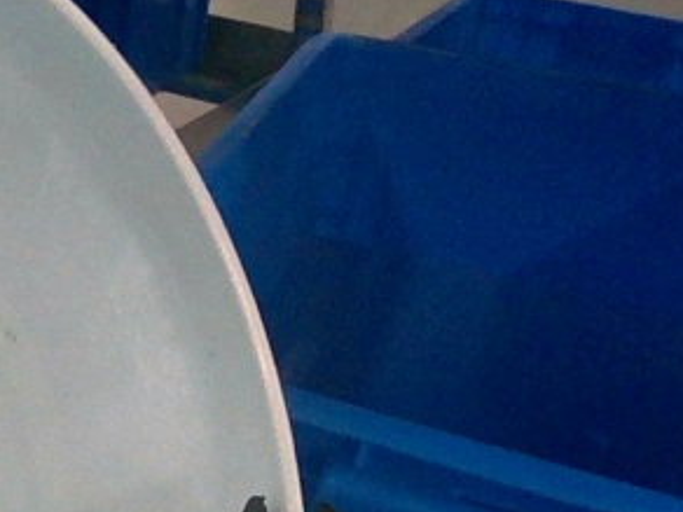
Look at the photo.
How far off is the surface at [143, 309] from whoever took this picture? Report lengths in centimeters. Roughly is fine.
around 11 centimeters

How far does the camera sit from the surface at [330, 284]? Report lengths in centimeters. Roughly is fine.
around 70 centimeters

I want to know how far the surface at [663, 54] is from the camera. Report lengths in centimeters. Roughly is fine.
around 107 centimeters

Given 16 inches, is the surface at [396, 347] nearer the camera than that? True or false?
false

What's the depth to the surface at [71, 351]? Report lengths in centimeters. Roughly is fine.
around 11 centimeters

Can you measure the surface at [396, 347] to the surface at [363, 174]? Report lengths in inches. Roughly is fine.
around 6 inches

